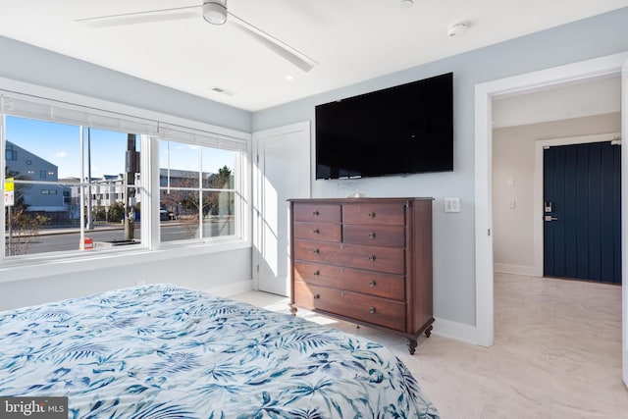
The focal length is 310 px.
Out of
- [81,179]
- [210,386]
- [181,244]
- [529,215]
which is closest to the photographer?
[210,386]

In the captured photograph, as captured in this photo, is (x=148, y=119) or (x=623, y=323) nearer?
(x=623, y=323)

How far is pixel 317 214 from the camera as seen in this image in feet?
9.68

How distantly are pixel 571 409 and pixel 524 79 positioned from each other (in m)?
2.24

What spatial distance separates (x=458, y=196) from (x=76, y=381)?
273 centimetres

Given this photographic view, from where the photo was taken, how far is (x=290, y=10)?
2.08m

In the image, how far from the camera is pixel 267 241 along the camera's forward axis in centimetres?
415

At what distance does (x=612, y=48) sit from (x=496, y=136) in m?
3.22

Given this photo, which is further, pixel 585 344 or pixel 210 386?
pixel 585 344

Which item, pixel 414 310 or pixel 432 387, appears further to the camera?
pixel 414 310

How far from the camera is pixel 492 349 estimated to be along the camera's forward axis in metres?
2.52

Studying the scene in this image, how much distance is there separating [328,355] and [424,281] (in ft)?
6.16

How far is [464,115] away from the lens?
269 cm

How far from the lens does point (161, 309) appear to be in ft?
4.97

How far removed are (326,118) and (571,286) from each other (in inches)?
159

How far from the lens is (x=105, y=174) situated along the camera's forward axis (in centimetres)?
303

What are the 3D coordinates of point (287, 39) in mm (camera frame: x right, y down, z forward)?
(-203, -1325, 2457)

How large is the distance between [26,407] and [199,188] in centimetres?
319

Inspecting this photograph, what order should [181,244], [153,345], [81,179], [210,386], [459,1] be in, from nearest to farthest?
[210,386] < [153,345] < [459,1] < [81,179] < [181,244]

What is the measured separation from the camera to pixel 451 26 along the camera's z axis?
2254 millimetres

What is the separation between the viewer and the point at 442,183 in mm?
2816

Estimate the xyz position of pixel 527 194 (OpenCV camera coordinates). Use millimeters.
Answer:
(3344, -231, 4934)

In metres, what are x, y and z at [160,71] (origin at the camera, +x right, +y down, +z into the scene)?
(-1.45, -1.31, 2.98)
